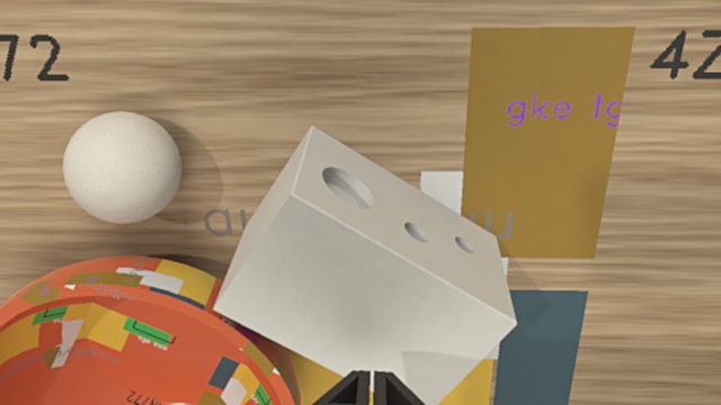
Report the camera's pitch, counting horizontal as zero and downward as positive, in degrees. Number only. 61
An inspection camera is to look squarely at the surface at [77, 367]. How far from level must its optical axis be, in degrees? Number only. 48
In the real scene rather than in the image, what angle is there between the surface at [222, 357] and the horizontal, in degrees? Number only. 0
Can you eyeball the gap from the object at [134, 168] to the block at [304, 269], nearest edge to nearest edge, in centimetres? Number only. 2
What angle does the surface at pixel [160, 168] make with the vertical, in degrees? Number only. 27
